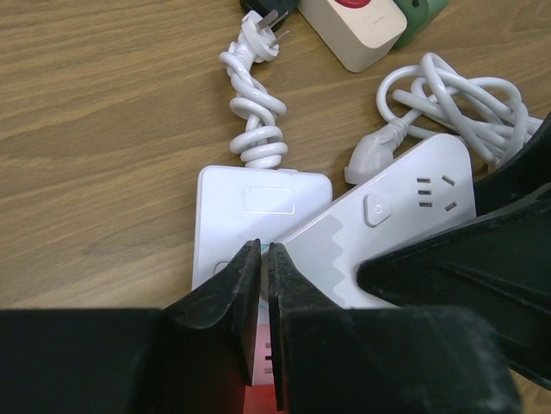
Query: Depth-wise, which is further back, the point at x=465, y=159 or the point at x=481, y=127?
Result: point at x=481, y=127
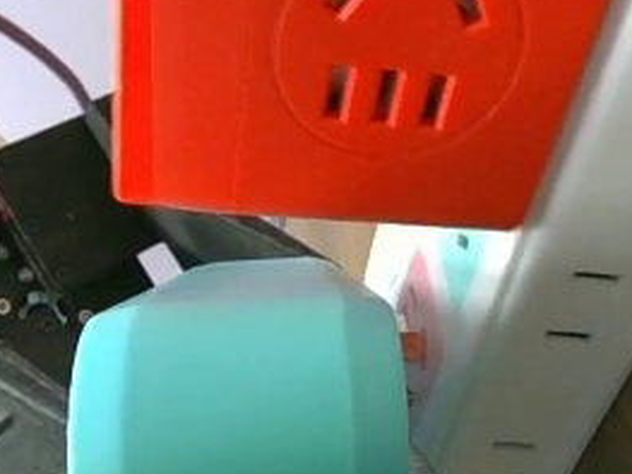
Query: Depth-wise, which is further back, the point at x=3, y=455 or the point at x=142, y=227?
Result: point at x=142, y=227
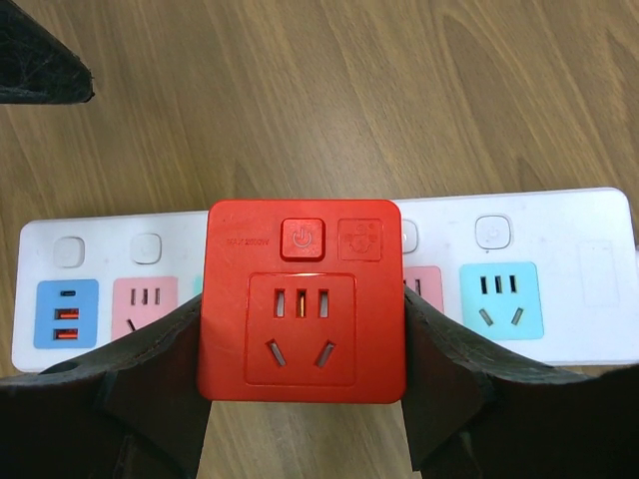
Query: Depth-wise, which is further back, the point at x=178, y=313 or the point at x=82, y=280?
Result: point at x=82, y=280
